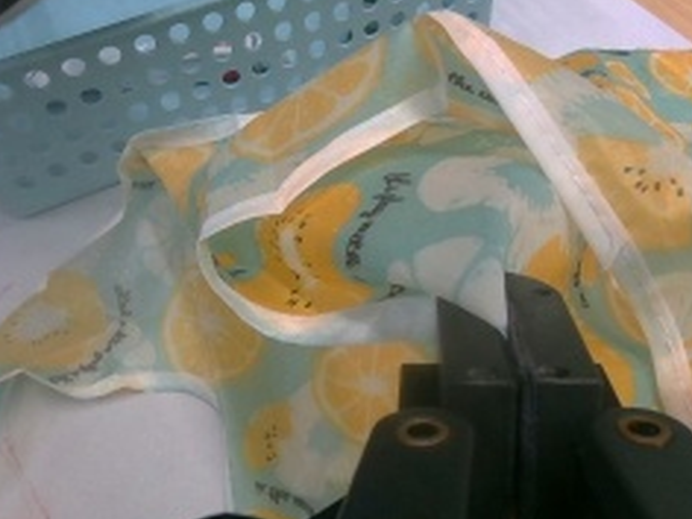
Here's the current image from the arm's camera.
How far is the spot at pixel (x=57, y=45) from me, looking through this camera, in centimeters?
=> About 27.5 cm.
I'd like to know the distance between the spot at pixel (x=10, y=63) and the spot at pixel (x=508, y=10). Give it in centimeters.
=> 26.9 cm or so.
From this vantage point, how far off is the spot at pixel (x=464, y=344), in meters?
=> I'd estimate 0.089 m.
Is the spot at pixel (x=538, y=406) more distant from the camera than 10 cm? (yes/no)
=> No
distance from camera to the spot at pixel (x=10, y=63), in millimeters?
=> Estimated at 272 mm.
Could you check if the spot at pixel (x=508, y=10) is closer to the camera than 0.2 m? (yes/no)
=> No
